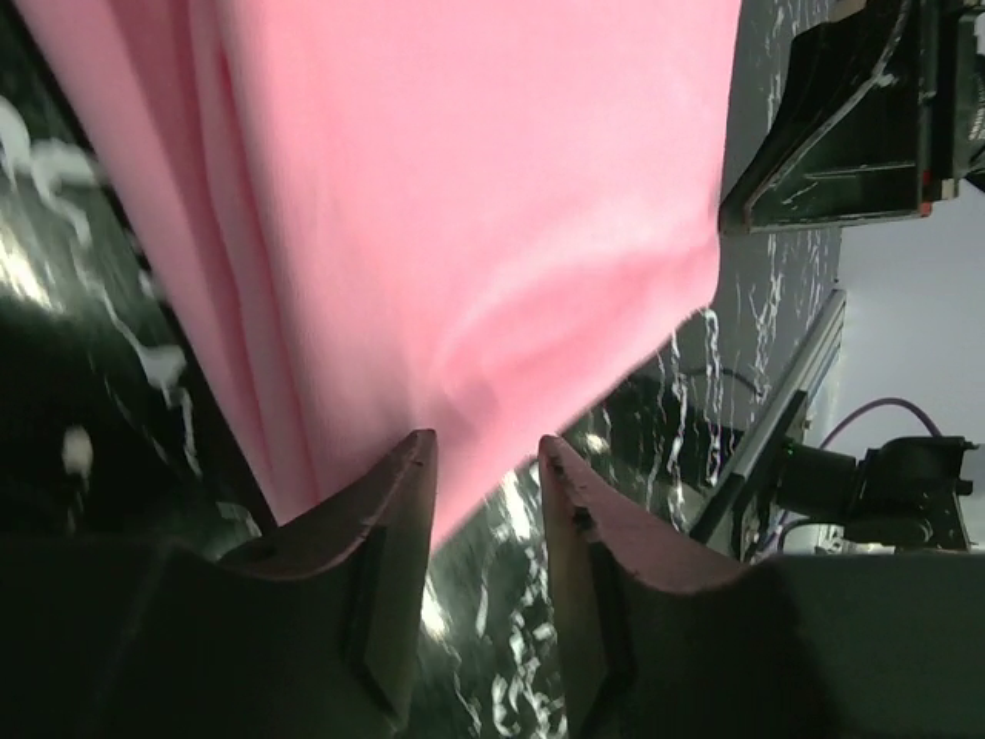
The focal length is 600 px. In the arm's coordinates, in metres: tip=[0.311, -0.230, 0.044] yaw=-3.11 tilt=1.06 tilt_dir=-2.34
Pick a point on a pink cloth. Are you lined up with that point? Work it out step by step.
Pink cloth: at (416, 214)
Where the gripper would land if lowered straight down: (427, 436)
Offset right in the image ≈ -0.005 m
Offset up in the image ≈ 0.058 m
Image right, in the arm's axes = (cos(yaw), sin(yaw)) = (cos(-3.11), sin(-3.11)) = (-1.000, -0.032)
Image up, in the arm's axes = (-sin(yaw), cos(yaw)) = (0.032, -1.000)
Move = offset right × image right + offset up × image up = -0.005 × (-1.000, -0.032) + 0.058 × (0.032, -1.000) = (0.007, -0.058) m
Goal = tip + move = (0.311, -0.230) + (0.007, -0.058) = (0.318, -0.288) m
Distance to move = √(0.007² + (-0.058)²) = 0.058 m
Lined up (within 0.02 m)? 0.058 ≥ 0.02, so no
